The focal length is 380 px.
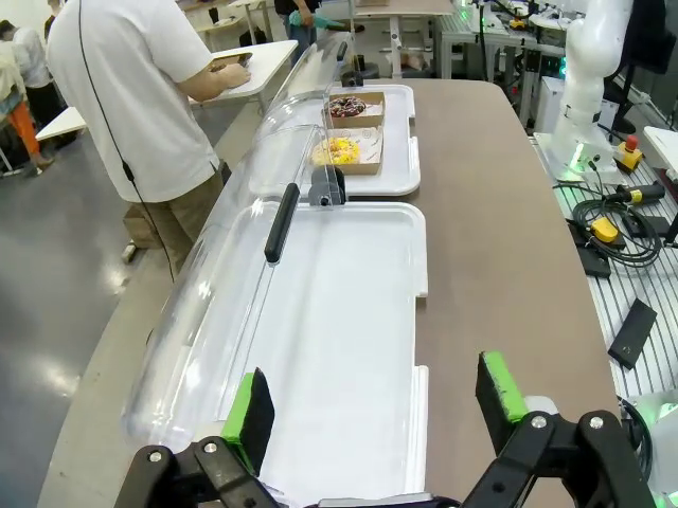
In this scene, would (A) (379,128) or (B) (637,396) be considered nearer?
(B) (637,396)

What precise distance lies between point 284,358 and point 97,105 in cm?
70.2

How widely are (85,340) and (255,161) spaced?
1747mm

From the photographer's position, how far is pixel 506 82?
240.8cm

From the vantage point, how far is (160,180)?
34.51 inches

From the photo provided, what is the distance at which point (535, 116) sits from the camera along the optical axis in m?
2.219

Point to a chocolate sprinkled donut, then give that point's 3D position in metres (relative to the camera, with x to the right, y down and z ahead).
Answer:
(346, 106), at (0.021, -0.343, 0.819)

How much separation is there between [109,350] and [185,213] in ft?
3.444

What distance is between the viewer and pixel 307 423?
1.311 ft

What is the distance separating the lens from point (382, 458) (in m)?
0.363

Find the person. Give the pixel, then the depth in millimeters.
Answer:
(138, 95), 714 millimeters

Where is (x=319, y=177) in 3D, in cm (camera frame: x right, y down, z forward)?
(-2.8, -12.5, 57.8)

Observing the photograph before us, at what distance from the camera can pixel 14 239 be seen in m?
2.319

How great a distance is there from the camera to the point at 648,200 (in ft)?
2.465

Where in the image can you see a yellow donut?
(337, 151)

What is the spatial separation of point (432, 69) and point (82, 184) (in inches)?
113.24

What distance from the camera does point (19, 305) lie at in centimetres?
184.4

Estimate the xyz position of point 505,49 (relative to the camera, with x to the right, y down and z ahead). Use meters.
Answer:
(1.203, -1.502, 2.284)

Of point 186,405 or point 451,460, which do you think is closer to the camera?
point 186,405

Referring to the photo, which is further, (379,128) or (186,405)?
(379,128)
